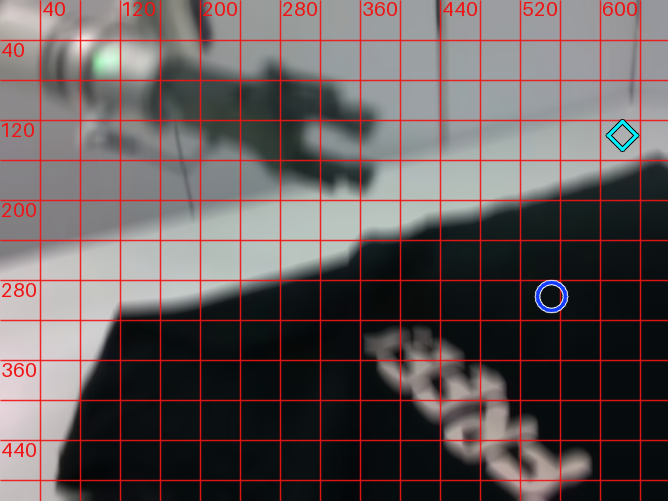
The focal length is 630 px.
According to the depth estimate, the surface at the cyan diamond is 94.2 cm from the camera.
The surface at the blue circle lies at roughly 48.9 cm from the camera.
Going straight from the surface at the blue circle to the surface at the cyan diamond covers 55.9 cm.
